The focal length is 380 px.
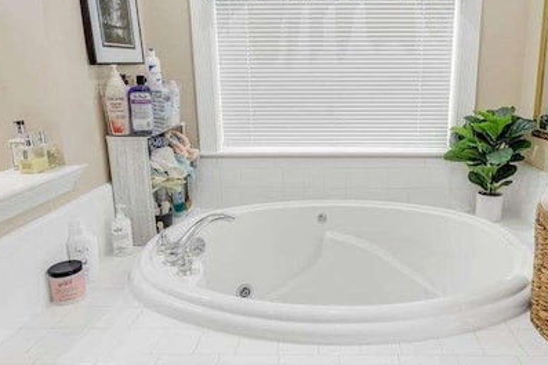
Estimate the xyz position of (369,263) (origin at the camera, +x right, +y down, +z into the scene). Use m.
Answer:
(0.47, 0.38, 1.83)

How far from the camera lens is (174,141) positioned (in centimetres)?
182

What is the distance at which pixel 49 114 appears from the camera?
4.55ft

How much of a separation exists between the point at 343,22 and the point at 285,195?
3.02 ft

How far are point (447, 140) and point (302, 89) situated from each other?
31.2 inches

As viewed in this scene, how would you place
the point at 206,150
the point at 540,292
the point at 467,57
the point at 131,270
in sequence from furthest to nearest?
the point at 206,150, the point at 467,57, the point at 131,270, the point at 540,292

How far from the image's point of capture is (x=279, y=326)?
3.43ft

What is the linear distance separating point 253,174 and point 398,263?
849mm

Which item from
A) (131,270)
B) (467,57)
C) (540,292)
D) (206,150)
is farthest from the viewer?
(206,150)

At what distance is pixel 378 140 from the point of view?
1.93 metres

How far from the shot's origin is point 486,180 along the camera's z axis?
1.64 meters

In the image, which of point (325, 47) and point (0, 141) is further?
point (325, 47)

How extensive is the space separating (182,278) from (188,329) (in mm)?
263

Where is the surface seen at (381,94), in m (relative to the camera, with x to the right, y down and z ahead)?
(0.55, -0.45, 1.87)

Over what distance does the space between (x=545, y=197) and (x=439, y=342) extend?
0.47m

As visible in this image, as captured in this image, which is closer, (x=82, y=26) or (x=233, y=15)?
(x=82, y=26)

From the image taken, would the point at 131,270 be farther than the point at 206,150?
No

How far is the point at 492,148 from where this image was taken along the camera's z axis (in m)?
1.58

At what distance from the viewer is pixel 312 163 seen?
198 cm

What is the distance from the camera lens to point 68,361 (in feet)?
3.47

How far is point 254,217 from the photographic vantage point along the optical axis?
184 cm

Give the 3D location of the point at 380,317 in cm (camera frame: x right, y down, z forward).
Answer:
(29, 36, 102)

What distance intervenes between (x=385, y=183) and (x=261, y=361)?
1209 mm
